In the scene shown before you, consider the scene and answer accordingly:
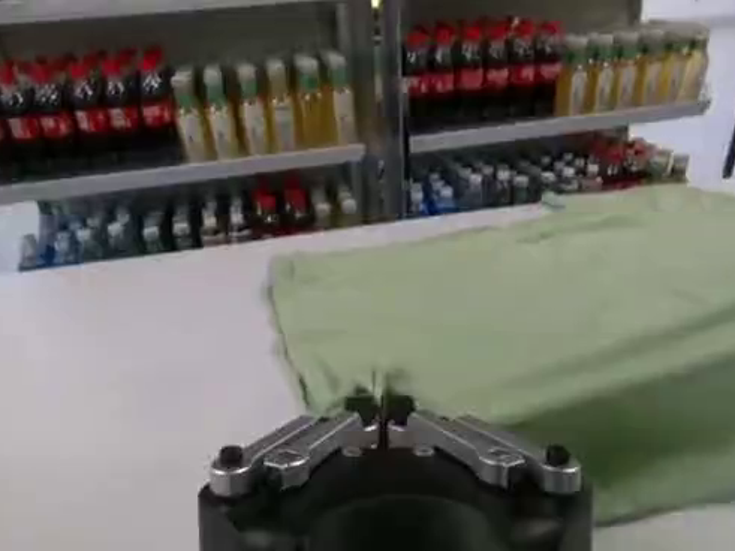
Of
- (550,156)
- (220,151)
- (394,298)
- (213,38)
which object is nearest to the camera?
(394,298)

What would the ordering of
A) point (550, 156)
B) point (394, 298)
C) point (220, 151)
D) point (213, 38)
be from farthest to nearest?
1. point (550, 156)
2. point (213, 38)
3. point (220, 151)
4. point (394, 298)

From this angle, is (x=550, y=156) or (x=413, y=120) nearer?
(x=413, y=120)

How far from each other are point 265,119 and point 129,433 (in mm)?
1007

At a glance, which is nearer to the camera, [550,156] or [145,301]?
[145,301]

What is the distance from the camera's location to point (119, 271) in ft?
1.593

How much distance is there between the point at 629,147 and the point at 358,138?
2.790 ft

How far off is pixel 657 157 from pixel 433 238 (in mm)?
1281

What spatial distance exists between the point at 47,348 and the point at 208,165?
2.768 feet

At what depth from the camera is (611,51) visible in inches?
51.29

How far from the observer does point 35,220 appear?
1.480 metres

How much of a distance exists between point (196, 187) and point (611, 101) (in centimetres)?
116.6

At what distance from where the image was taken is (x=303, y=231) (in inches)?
50.49

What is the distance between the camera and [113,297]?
0.441 m

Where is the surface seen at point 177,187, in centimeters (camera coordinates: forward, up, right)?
(137.9, 24.8, -53.9)

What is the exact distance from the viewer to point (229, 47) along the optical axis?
1.345 meters

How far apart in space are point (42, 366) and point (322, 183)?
1.131m

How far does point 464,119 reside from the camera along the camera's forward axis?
129.6 centimetres

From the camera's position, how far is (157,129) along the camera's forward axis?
3.677 ft

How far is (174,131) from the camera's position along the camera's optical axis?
114.0 centimetres

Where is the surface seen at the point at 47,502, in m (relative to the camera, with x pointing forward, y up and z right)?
(0.244, -0.117, -0.165)

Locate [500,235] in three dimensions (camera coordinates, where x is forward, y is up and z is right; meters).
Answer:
(0.481, 0.038, 0.127)

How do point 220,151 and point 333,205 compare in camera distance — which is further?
point 333,205
